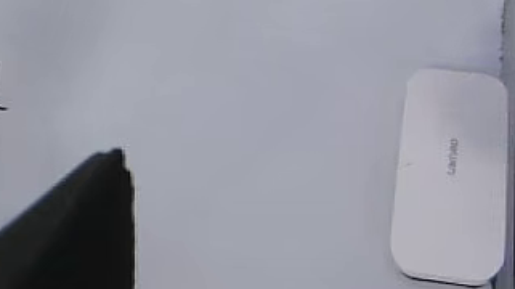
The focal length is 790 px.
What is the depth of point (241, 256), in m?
0.454
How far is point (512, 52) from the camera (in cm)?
53.0
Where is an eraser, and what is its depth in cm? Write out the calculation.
Position in the image: (450, 175)
Edges: (396, 173), (505, 182)
Span in pixels = √((505 - 396)² + (182 - 173)²) = 109 px
True span ≈ 6.3 cm
Distance from the camera = focal length · true span / span in pixels = 790 · 6.3 / 109 = 45.7 cm
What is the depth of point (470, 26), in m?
0.545
